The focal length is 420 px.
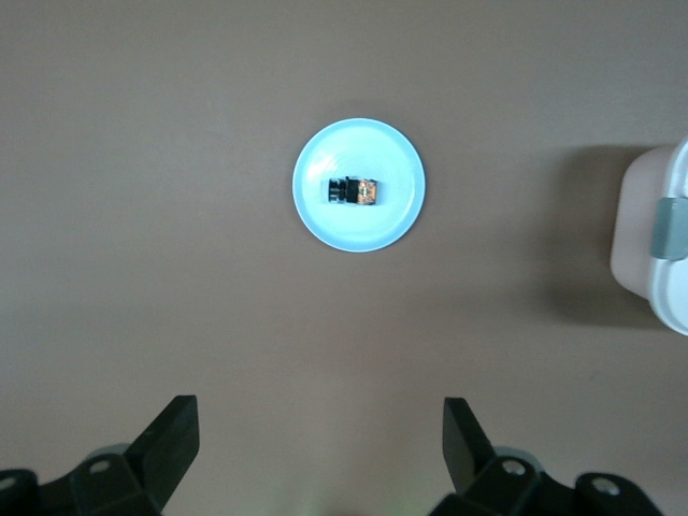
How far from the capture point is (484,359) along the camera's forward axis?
63.2cm

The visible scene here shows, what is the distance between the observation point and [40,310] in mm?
675

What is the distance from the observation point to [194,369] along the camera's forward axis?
0.671 meters

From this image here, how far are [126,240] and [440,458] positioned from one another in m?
0.604

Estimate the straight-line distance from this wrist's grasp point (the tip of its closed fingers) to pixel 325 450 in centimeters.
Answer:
57.0

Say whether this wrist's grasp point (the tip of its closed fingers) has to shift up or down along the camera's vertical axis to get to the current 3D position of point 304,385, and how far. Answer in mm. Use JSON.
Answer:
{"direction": "down", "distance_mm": 133}

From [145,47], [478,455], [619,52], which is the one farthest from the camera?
[145,47]

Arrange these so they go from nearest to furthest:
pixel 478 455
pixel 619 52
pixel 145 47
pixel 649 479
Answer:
pixel 478 455, pixel 619 52, pixel 145 47, pixel 649 479

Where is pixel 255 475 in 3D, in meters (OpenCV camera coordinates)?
(-0.155, 0.358, 0.696)

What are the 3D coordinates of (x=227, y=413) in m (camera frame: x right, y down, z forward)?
(-0.197, 0.247, 0.680)

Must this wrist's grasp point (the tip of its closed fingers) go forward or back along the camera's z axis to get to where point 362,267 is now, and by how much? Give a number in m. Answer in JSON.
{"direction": "forward", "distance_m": 0.458}

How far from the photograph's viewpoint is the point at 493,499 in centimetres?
9.0

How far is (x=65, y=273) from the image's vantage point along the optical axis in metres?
0.661

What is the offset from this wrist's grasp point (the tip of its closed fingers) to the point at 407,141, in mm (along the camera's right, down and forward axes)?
(93, -229, 407)

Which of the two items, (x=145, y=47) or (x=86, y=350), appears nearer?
(x=145, y=47)

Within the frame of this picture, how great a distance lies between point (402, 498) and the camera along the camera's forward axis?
2.236 feet

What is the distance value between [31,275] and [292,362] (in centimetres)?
44.5

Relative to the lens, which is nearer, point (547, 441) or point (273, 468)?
point (547, 441)

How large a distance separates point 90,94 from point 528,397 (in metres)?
0.801

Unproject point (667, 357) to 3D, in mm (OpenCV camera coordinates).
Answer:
(472, 140, 610)

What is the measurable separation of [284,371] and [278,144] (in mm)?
348

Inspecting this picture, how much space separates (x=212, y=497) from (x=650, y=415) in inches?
28.27

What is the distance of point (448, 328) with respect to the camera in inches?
24.71

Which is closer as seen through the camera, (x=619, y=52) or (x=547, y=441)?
(x=619, y=52)

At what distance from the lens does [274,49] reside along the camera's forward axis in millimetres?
581

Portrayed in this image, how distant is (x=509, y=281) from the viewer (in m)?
0.609

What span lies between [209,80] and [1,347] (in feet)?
1.849
